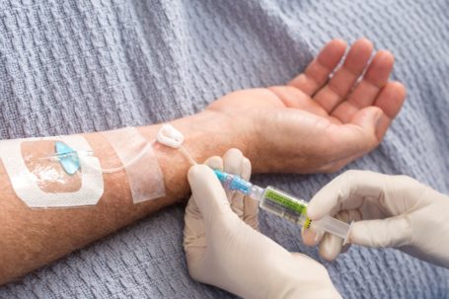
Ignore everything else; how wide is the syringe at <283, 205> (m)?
0.018
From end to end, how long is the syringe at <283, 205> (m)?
0.115
